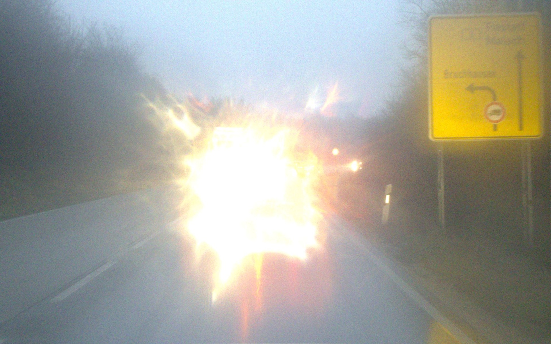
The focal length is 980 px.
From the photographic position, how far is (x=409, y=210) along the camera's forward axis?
19.7 metres

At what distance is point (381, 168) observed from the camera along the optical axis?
19.9 m

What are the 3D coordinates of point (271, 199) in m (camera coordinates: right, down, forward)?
(-0.06, 0.90, 29.13)

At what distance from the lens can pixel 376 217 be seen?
65.2 feet

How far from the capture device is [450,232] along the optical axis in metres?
19.7

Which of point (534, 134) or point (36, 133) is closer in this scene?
point (534, 134)

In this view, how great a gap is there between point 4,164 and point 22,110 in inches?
91.0

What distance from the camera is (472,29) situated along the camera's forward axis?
64.2ft

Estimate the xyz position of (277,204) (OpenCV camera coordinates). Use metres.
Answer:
(0.11, 1.05, 29.04)

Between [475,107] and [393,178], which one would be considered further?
[393,178]

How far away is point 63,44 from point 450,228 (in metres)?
39.4

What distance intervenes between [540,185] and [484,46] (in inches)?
117

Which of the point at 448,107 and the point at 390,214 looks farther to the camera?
the point at 390,214

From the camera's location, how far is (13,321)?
29.6 feet

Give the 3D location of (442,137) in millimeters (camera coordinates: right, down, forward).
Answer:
(3370, -610, 19643)

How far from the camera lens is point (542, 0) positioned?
1953cm

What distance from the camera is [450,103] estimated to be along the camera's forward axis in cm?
1962

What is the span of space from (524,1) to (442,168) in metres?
3.67

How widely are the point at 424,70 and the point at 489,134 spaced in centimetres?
181

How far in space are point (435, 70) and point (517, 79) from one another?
1.62 m

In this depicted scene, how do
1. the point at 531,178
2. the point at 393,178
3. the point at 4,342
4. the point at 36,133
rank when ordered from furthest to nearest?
the point at 36,133 > the point at 393,178 > the point at 531,178 > the point at 4,342

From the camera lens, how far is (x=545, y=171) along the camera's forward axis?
1950 centimetres

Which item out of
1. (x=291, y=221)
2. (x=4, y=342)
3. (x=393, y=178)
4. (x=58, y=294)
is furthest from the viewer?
(x=291, y=221)
